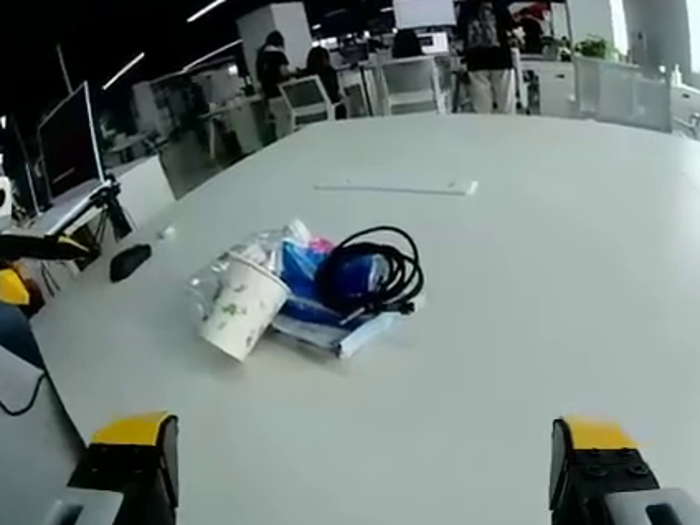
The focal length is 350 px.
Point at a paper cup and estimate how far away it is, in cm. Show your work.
Pixel: (253, 293)
Edge pixels: (218, 294), (268, 324)
Span in pixels = √((268 - 218)² + (324 - 294)²) = 58 px
True span ≈ 5.3 cm
Distance from the camera = focal length × true span / span in pixels = 350 × 5.3 / 58 = 32.0 cm
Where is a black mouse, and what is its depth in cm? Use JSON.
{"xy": [127, 260], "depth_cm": 54.0}
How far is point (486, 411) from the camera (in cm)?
22.7
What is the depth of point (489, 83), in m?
2.332
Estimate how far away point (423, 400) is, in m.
0.249
